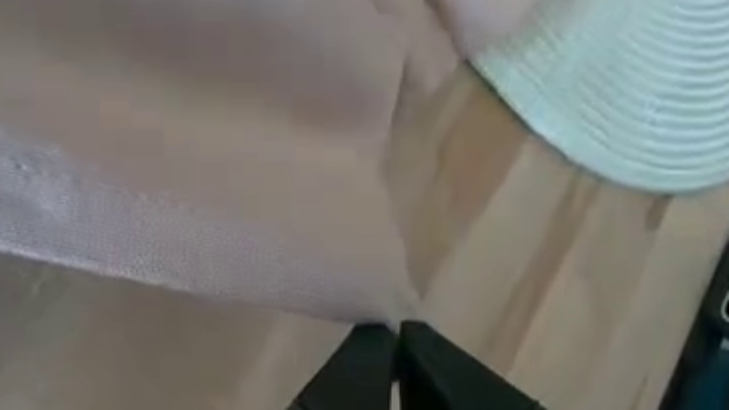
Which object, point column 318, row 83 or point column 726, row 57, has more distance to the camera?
point column 726, row 57
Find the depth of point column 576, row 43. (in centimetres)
24.0
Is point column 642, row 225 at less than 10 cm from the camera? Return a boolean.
false
